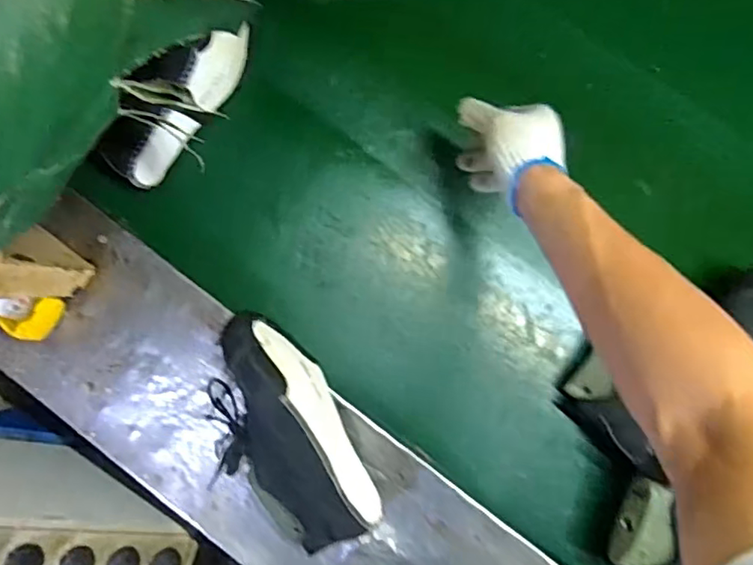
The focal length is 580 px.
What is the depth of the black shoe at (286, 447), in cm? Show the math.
Edge pixels: (231, 316), (338, 544)
True size across the view ≈ 27.9 cm
Size in pixels = √((338 - 231)² + (544 - 316)²) = 252 px
Depth = focal length × true size / size in pixels = 580 × 27.9 / 252 = 64.2 cm
